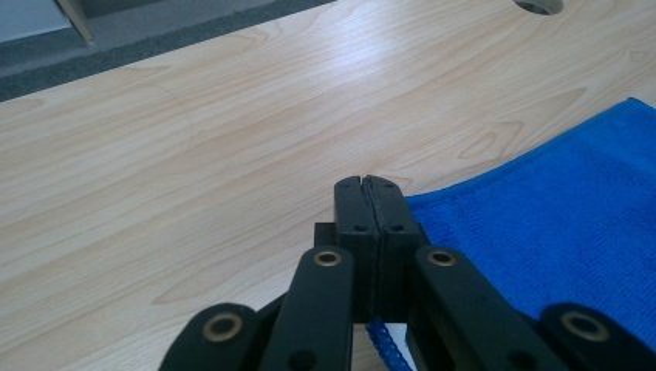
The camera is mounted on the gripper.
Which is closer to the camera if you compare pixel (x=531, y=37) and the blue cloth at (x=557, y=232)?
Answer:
Should be the blue cloth at (x=557, y=232).
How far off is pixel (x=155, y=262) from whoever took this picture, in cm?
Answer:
18 centimetres from the camera.
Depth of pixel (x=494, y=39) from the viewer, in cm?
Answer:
Somewhere near 28 centimetres.
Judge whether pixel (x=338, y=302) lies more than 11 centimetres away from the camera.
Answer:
no
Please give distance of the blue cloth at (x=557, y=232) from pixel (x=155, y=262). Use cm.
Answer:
Around 22 centimetres, point to point.
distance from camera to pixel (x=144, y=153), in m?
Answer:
0.21 metres from the camera.
